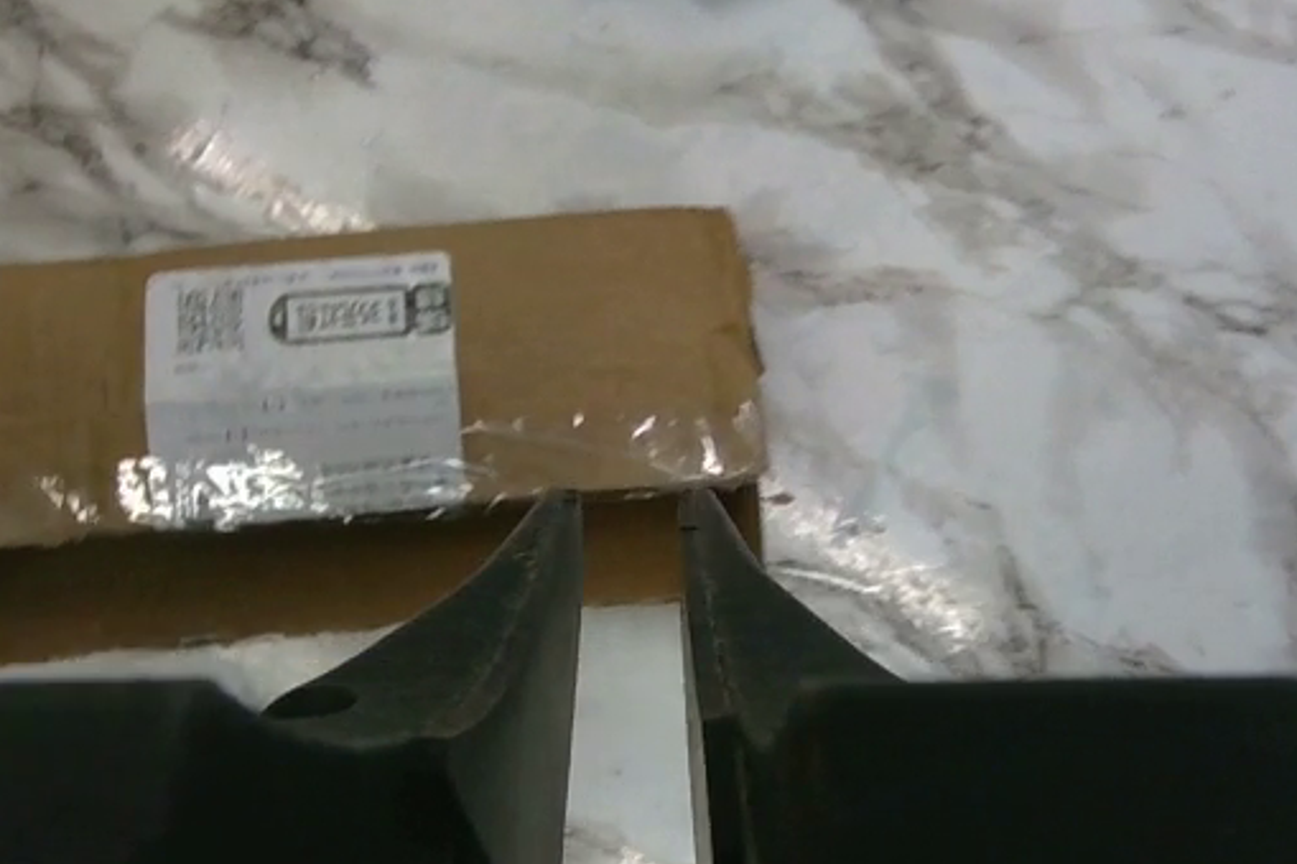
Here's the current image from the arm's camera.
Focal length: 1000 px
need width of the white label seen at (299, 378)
7.6 centimeters

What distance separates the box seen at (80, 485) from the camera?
24.2 centimeters

